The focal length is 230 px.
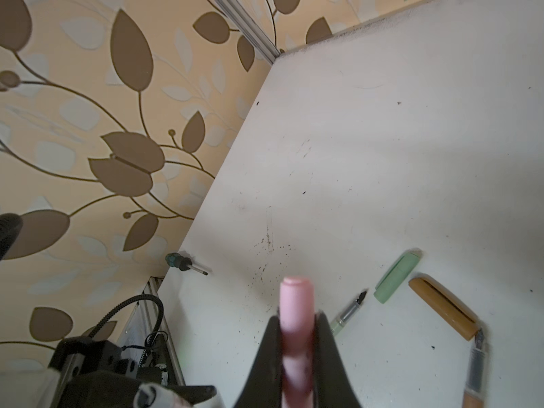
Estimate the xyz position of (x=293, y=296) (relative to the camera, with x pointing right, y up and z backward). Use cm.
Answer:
(0.8, -3.1, -8.2)

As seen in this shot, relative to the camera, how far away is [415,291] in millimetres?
208

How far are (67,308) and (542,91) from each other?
3.083 ft

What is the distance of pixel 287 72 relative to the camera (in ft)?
1.926

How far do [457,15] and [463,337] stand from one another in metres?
0.378

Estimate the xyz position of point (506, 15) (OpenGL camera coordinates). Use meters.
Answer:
(0.279, 0.211, -0.236)

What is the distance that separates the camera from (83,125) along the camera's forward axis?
21.79 inches

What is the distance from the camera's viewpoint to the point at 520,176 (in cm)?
18.1

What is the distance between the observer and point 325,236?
314 mm

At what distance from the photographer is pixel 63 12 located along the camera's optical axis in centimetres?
49.4

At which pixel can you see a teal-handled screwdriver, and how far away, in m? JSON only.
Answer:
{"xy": [184, 262], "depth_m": 0.563}

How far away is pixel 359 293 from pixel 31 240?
27.25 inches

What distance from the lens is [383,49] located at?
0.364m

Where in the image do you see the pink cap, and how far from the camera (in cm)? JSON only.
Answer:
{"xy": [296, 307], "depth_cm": 8.2}

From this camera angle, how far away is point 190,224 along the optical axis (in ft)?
2.423

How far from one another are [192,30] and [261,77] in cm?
22.2

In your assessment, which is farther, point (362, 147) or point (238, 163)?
point (238, 163)

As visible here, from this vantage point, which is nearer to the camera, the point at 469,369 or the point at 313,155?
the point at 469,369

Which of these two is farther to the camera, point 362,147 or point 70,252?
point 70,252
